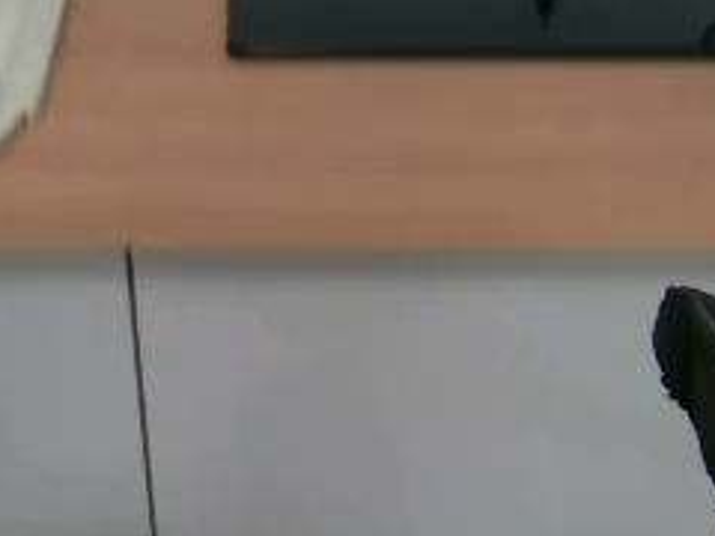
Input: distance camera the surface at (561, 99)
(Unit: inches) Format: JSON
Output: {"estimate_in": 14.1}
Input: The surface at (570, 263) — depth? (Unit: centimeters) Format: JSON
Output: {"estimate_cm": 36.8}
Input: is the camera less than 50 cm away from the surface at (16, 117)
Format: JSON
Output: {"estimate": true}
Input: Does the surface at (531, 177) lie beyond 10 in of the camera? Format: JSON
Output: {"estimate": true}
